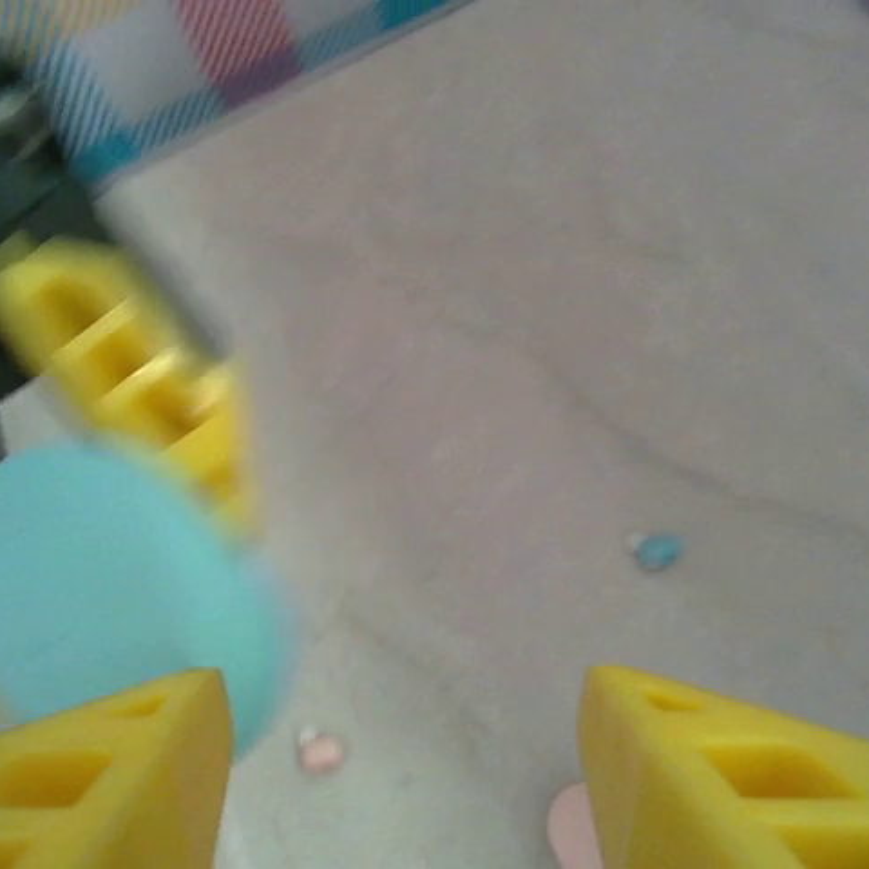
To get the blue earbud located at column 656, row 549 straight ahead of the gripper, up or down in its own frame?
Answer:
down
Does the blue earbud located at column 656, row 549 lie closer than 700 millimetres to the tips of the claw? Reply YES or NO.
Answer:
YES
